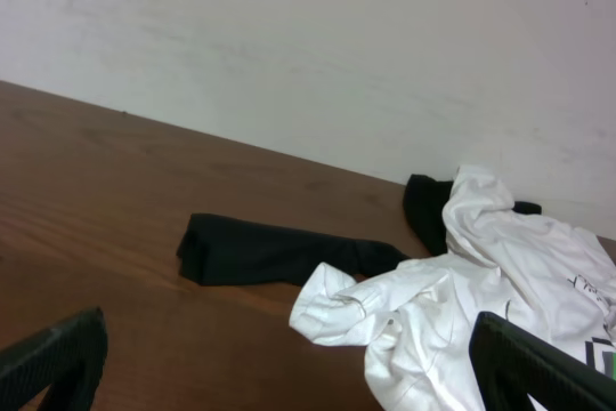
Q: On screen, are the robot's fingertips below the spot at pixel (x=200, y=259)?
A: yes
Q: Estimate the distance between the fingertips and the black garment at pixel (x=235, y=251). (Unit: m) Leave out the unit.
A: 0.259
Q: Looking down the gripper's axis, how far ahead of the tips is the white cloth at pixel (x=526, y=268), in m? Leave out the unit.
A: 0.239
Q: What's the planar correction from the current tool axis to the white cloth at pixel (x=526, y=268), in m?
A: right by 0.238, down by 0.142
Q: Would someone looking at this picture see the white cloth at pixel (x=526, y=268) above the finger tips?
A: yes
